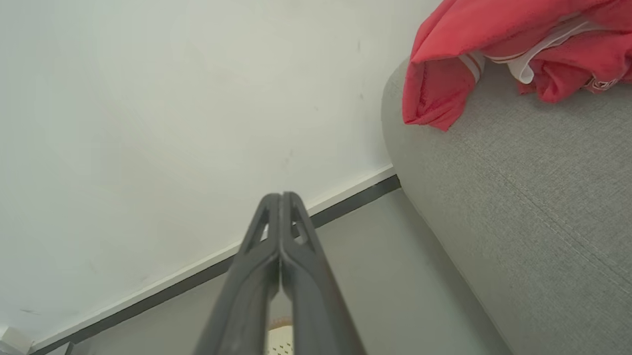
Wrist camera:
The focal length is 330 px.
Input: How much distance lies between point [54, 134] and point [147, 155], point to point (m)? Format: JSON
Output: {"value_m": 0.168}
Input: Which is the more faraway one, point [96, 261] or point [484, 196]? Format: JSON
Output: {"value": "point [96, 261]"}
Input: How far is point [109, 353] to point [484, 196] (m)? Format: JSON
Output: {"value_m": 0.945}
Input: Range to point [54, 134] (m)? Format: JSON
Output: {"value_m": 0.569}
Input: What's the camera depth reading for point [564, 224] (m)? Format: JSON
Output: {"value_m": 0.222}
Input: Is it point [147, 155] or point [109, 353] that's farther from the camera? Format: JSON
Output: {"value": "point [109, 353]"}
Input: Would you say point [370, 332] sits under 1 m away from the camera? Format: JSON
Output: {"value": true}
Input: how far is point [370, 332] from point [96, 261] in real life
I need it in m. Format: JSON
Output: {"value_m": 0.644}
